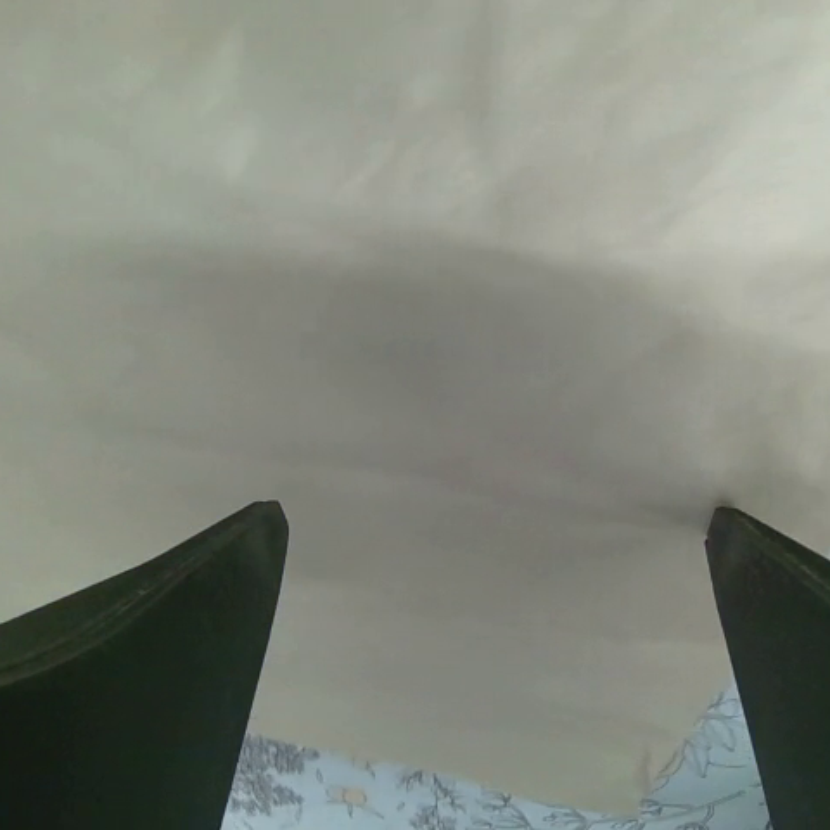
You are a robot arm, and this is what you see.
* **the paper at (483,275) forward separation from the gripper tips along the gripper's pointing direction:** 4.0 cm
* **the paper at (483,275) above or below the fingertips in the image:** above
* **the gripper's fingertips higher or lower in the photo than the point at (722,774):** higher
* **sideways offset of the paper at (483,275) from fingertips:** 0.3 cm to the left
